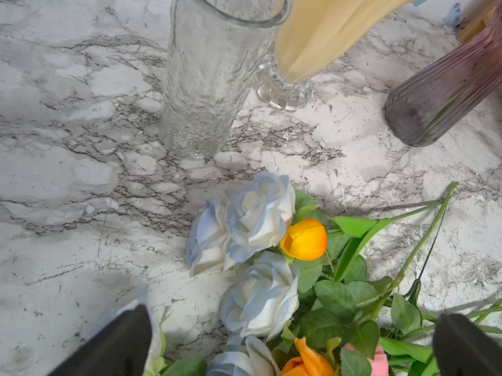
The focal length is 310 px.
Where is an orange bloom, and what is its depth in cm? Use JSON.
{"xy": [303, 243], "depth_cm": 24.8}
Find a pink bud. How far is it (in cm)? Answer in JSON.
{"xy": [380, 362], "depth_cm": 24.5}
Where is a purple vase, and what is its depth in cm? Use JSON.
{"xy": [425, 105], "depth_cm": 42.3}
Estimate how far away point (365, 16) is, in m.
0.268
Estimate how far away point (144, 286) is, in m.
0.275
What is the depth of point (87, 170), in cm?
29.6
